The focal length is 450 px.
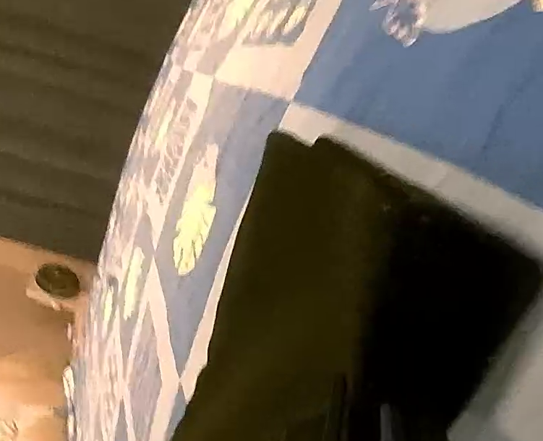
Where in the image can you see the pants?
[366,267]

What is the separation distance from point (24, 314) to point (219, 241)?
2.972 m

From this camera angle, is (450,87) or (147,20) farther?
(147,20)

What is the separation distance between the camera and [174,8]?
9.035 ft

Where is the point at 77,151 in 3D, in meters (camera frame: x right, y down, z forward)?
(-1.403, -0.509, 2.943)

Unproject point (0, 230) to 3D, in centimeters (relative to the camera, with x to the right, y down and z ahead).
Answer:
(-211.6, 1.1, 297.3)

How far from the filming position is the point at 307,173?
19.5cm

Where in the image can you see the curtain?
(19, 21)

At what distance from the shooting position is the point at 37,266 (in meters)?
3.151

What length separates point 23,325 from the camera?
8.450ft

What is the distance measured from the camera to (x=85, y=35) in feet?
8.731

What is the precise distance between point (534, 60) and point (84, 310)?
2569 mm

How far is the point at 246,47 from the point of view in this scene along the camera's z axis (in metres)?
0.400

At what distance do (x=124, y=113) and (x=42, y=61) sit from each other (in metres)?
0.732

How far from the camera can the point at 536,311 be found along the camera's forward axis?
0.311 feet

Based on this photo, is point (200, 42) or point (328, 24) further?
point (200, 42)

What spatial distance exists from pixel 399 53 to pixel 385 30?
25 mm

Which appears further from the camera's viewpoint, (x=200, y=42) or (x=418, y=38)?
(x=200, y=42)

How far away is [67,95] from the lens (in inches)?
109.39
